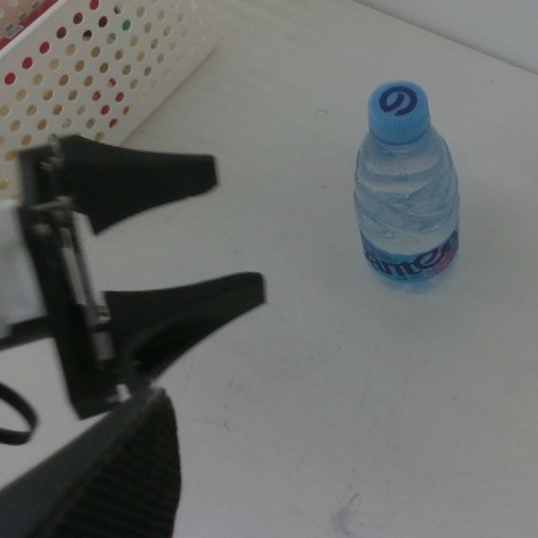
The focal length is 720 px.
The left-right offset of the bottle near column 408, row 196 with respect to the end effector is 2.3 cm to the right.
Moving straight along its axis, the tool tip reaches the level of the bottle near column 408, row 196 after 29.4 cm.
